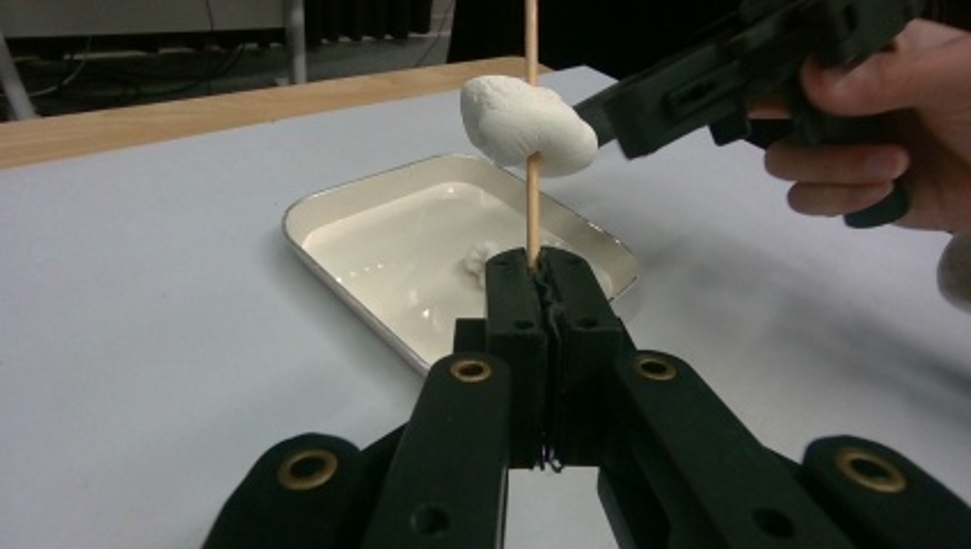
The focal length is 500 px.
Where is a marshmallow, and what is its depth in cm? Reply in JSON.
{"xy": [527, 126], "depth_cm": 8.7}
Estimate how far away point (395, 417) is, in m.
0.199
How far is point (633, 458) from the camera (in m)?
0.069
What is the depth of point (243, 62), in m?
1.875
